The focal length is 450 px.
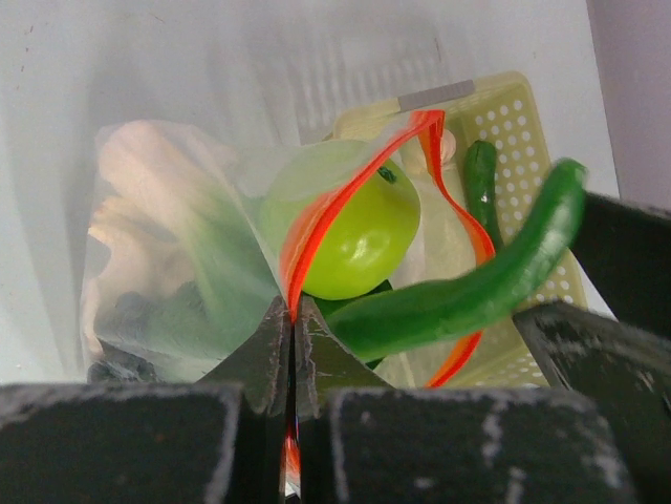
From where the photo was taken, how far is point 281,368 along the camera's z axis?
0.295 feet

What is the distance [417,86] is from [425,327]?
38.2 cm

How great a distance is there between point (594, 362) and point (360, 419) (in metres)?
0.11

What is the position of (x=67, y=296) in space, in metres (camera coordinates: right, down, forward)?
(-0.204, 0.034, 0.327)

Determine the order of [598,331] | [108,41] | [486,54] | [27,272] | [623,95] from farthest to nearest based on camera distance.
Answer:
[623,95] → [486,54] → [108,41] → [27,272] → [598,331]

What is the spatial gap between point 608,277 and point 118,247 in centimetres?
31.8

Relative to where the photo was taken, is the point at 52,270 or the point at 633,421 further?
the point at 52,270

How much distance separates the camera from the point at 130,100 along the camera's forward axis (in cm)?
35.1

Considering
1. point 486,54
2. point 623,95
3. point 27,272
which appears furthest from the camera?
point 623,95

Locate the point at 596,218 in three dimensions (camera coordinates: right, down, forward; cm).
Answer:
(8.8, -1.1, 16.0)

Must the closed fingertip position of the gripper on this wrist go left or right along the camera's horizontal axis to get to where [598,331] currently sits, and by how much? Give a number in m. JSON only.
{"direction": "right", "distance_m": 0.079}

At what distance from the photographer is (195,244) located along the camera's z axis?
35.4cm

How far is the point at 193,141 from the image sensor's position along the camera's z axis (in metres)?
0.37

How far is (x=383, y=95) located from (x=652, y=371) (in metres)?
0.39

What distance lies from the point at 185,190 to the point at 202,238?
0.04 m

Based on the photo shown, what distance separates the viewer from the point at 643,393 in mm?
116

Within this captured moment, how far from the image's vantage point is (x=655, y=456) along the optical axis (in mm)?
122

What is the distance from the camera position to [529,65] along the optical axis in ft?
1.78

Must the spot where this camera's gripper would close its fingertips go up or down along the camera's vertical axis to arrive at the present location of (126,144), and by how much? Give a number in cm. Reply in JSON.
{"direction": "up", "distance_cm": 10.5}

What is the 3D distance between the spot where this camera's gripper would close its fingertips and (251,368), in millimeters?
60

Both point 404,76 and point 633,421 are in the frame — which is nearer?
point 633,421

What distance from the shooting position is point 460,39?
0.50 meters

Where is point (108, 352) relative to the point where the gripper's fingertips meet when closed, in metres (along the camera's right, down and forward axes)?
(-0.162, 0.058, 0.186)

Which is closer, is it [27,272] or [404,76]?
[27,272]

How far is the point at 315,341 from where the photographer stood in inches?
4.14

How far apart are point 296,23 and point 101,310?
306 millimetres

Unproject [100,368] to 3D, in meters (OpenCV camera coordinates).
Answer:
(-0.181, 0.089, 0.331)
